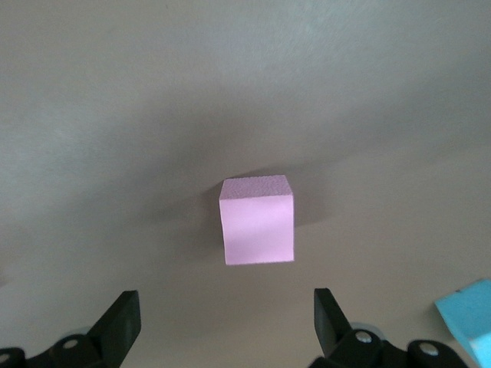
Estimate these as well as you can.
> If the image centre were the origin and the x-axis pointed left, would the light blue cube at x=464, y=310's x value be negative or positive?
Negative.
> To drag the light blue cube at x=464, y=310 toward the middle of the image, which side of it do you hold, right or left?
Left.
